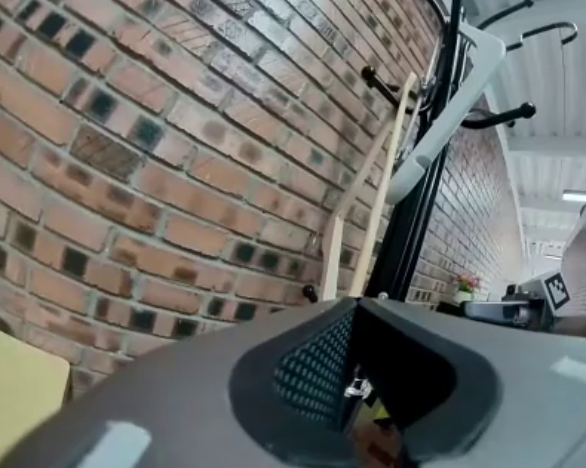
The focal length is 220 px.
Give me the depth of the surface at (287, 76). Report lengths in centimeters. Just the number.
40.4
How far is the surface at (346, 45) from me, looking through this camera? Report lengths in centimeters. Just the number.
44.0
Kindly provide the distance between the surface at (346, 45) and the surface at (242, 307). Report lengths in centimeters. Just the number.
68.0
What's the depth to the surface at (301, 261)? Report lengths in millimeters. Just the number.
531
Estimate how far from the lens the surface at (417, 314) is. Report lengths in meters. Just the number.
0.087
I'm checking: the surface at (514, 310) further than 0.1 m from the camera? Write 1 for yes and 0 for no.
1
